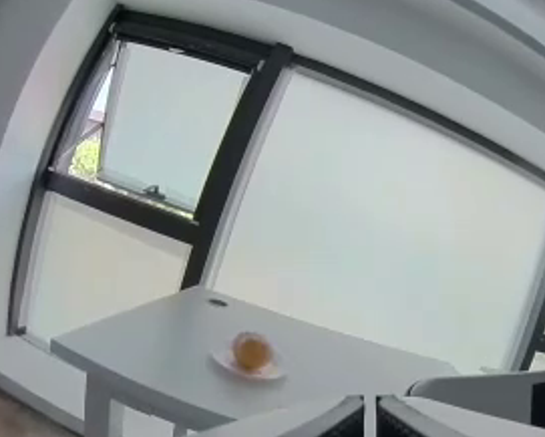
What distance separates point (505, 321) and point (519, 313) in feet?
0.32

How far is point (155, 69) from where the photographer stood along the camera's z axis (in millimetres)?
1536

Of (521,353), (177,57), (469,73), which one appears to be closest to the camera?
(469,73)

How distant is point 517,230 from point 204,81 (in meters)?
1.76

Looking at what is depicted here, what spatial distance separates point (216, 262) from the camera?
4.429ft

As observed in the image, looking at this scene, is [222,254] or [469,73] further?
[222,254]

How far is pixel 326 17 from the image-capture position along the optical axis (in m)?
1.03

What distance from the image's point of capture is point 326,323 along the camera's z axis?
130.1 centimetres

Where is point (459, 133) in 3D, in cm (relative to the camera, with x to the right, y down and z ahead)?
(85.1, -42.6, 122.2)

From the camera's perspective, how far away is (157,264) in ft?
4.51

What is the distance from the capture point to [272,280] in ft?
4.39

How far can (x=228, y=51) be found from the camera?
136.0cm

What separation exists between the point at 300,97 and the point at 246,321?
1.02 meters

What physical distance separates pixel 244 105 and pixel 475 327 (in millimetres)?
1518

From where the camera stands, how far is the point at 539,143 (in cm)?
97.8

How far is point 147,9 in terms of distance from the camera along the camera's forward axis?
140.3 centimetres

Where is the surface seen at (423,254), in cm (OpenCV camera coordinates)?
(68.5, 16.4, 126.5)

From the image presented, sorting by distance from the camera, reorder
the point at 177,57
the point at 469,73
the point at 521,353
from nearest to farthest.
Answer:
the point at 469,73 → the point at 521,353 → the point at 177,57

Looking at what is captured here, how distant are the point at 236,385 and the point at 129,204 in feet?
3.56

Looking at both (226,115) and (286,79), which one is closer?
(286,79)

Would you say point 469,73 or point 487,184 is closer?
point 469,73

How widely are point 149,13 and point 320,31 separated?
93.3cm

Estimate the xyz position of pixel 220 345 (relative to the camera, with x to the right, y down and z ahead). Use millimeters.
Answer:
(-113, 248, 594)
